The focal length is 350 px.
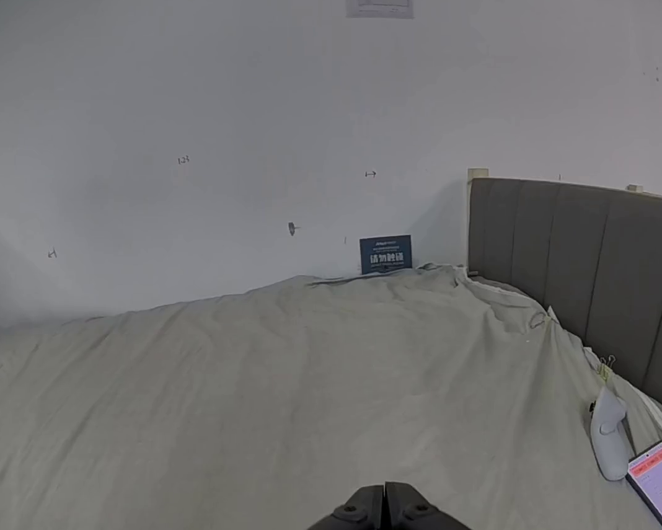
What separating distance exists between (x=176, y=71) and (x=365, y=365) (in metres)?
1.129

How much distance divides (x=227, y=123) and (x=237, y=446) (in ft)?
3.284

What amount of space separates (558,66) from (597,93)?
0.220 m

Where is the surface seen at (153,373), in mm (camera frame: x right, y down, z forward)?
(-374, 203, 653)

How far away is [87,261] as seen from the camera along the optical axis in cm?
116.9

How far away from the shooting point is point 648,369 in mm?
345

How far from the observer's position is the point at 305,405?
19.70 inches

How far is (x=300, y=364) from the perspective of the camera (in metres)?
0.616

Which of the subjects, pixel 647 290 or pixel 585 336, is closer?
pixel 647 290

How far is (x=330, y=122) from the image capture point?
1.116 metres

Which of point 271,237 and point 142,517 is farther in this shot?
point 271,237

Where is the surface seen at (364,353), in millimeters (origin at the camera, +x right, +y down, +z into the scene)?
(60, 160, 622)

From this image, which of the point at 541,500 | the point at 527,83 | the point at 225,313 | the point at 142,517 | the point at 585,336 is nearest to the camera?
the point at 541,500

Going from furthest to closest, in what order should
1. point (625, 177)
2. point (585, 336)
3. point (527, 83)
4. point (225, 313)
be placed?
point (625, 177) → point (527, 83) → point (225, 313) → point (585, 336)

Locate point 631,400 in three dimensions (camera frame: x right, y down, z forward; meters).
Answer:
(0.409, 0.170, 0.334)

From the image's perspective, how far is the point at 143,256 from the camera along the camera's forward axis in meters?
1.181

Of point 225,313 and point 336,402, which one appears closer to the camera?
point 336,402

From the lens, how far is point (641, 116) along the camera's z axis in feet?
3.595

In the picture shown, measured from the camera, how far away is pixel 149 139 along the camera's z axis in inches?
43.08

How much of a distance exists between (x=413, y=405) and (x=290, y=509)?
0.750ft

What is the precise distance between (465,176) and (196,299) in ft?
3.406

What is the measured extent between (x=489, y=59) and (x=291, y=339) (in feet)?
3.788

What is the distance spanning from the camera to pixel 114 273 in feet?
3.887
